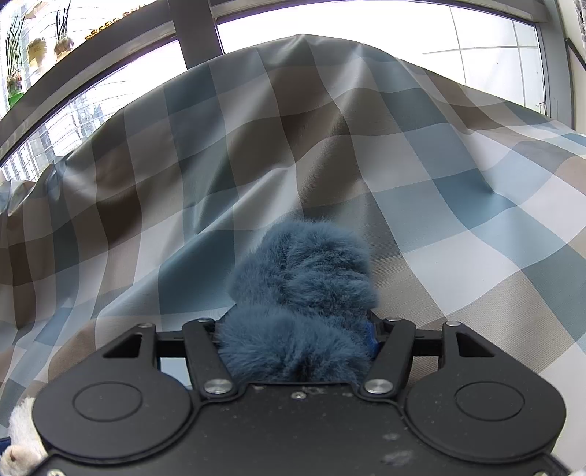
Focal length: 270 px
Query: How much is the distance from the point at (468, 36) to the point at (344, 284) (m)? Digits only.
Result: 3.26
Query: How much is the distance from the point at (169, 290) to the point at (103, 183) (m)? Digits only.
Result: 0.20
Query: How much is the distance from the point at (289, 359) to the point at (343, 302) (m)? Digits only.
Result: 0.04
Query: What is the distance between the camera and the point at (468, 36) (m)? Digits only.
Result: 1.82
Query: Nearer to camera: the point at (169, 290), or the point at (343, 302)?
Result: point at (343, 302)
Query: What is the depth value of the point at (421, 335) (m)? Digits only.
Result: 0.10
